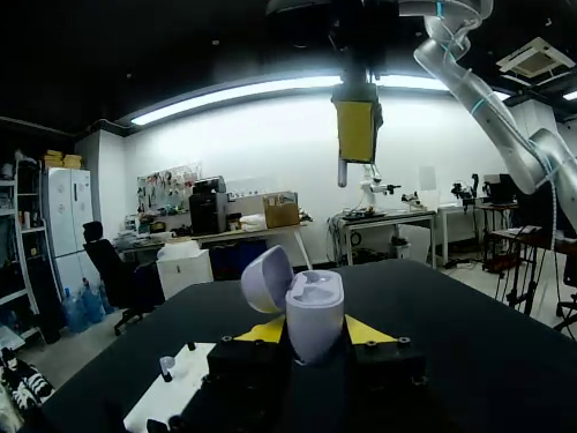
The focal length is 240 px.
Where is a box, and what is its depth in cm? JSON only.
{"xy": [280, 206], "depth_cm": 245.6}
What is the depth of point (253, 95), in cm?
294.2
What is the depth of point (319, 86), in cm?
286.4
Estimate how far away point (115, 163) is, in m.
2.735
